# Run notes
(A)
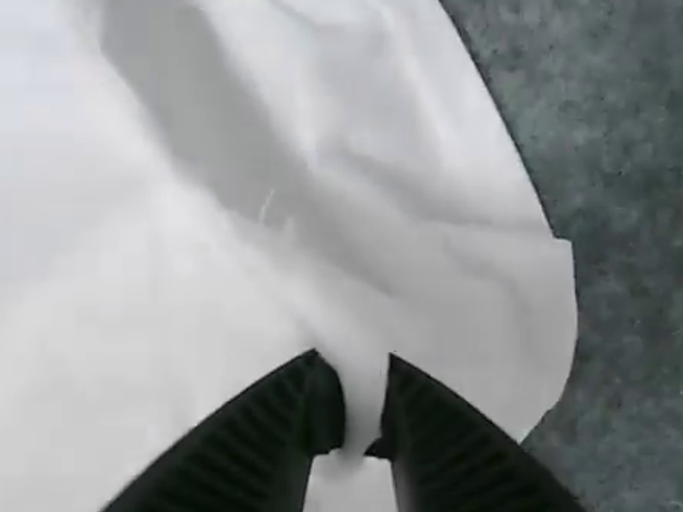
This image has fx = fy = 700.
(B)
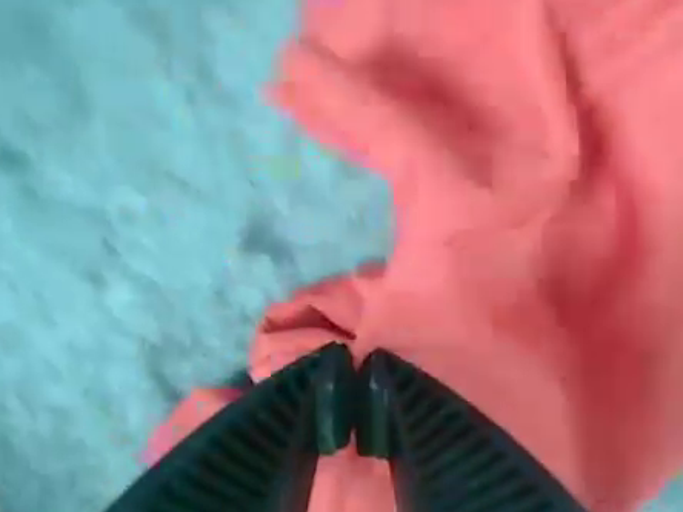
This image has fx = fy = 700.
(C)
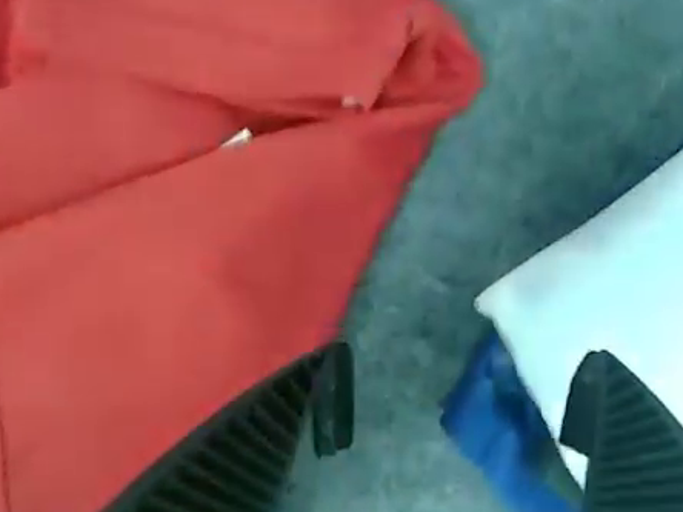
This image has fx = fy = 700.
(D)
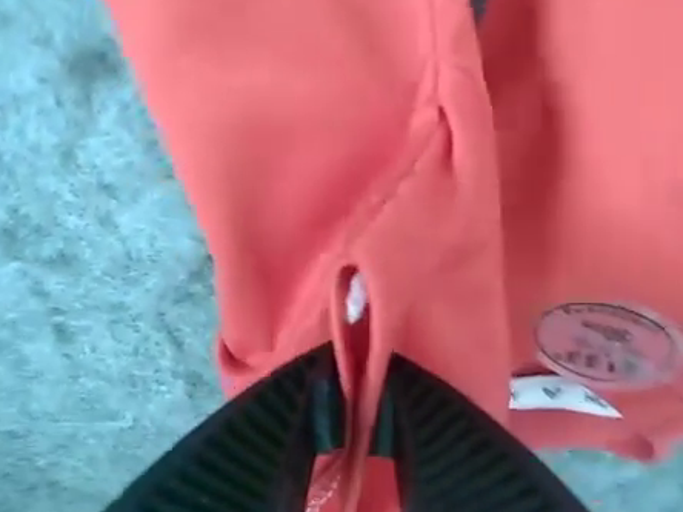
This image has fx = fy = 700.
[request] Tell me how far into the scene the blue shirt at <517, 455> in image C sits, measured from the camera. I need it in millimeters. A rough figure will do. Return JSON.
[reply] {"estimate_mm": 250}
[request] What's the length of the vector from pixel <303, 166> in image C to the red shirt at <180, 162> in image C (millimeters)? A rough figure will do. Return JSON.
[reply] {"estimate_mm": 41}
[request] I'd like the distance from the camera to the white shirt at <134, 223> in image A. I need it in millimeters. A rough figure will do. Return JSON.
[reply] {"estimate_mm": 174}
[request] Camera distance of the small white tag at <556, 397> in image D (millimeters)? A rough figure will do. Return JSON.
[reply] {"estimate_mm": 186}
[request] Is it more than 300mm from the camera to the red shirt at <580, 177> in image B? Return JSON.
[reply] {"estimate": false}
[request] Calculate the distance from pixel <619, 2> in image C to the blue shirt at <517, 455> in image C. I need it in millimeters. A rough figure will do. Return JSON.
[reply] {"estimate_mm": 167}
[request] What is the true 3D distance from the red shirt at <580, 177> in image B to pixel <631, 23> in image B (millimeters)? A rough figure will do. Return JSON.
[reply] {"estimate_mm": 38}
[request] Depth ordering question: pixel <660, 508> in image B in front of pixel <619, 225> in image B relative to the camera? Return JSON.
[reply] {"estimate": false}
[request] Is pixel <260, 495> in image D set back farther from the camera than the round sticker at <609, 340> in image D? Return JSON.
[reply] {"estimate": false}
